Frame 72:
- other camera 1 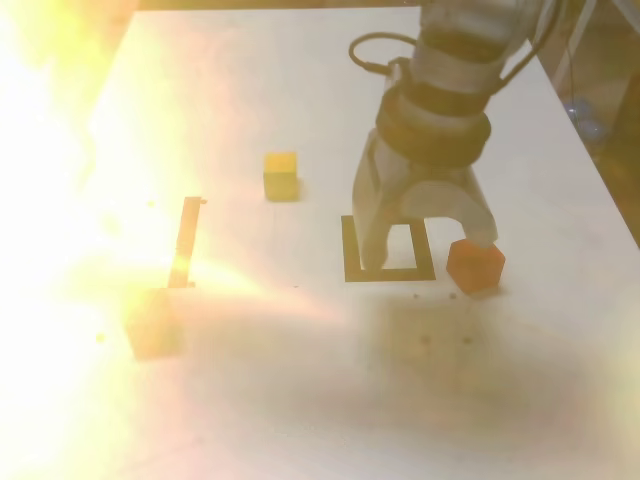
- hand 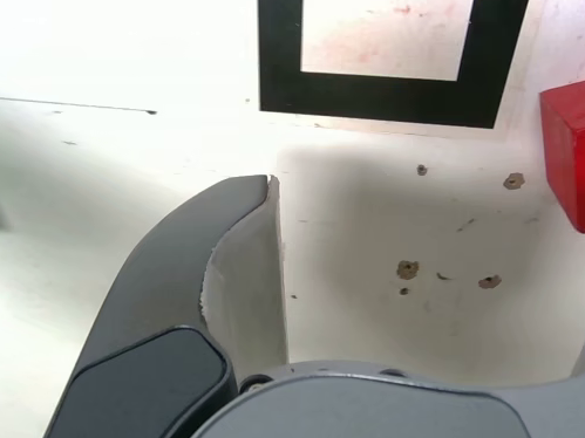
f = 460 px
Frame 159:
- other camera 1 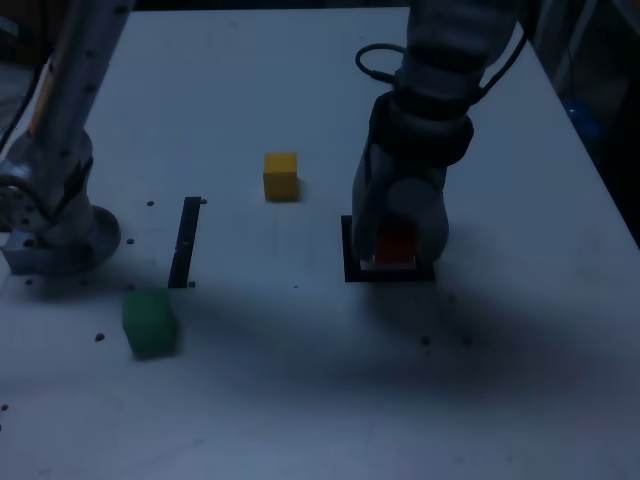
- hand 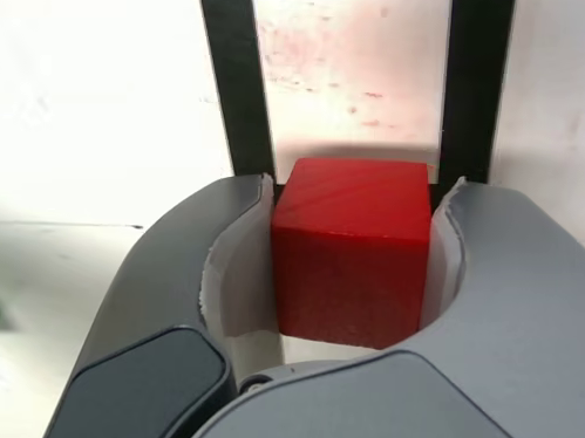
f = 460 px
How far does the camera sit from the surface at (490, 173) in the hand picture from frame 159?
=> 16.8 centimetres
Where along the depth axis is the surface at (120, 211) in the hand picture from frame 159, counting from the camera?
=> 21.0 centimetres
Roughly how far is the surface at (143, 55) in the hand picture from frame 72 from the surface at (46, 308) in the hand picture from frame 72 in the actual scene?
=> 20.4 centimetres
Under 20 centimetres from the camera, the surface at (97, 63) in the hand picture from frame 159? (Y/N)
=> Y
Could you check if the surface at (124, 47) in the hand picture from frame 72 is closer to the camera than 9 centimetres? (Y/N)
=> N
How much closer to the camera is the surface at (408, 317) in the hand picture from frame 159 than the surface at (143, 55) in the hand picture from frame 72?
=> 7.8 centimetres
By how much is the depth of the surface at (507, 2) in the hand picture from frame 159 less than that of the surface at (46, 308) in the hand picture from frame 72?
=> 17.1 centimetres
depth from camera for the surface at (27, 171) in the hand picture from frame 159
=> 20.6 centimetres
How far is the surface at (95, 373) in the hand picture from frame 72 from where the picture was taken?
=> 6.8 centimetres
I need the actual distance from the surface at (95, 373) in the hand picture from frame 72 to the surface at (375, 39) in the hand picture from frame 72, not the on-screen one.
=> 15.7 centimetres
